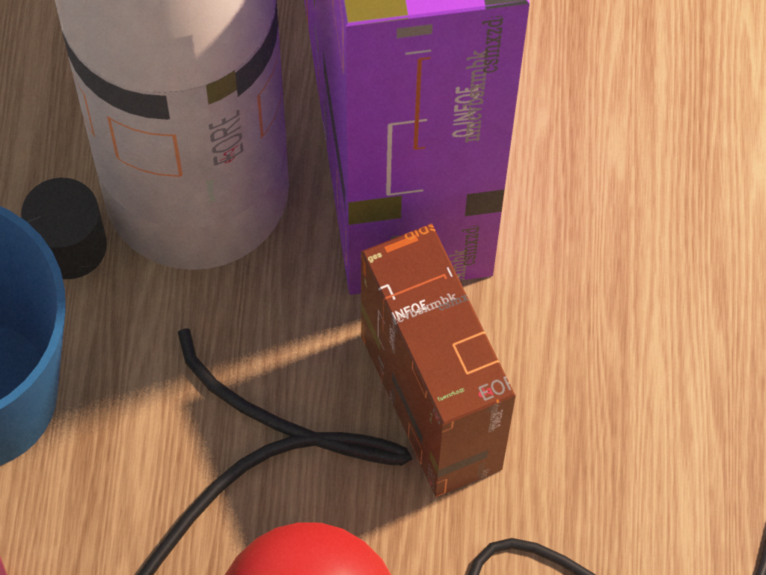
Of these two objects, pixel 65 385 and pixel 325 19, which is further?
pixel 65 385

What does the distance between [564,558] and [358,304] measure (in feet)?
0.43

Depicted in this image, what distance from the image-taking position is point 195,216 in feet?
2.80

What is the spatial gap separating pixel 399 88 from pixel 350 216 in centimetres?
9.6

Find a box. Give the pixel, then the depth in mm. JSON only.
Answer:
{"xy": [434, 360], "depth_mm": 796}

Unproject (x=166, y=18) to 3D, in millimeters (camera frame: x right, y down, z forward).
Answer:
(-70, -87, 724)

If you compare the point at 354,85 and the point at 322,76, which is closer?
the point at 354,85

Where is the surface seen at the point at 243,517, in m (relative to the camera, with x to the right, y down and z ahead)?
(-0.054, 0.088, 0.859)

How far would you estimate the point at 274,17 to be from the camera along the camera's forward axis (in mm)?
777

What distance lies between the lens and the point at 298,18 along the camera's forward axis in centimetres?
94.6

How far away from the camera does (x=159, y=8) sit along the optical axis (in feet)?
2.37

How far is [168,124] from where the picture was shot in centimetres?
78.4

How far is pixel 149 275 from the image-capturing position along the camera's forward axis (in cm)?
89.9

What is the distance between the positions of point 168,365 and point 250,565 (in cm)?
11.7

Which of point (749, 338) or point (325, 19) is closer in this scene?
point (325, 19)

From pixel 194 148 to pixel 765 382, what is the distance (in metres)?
0.25

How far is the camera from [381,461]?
0.86 meters

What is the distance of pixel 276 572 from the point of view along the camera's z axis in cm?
78.9
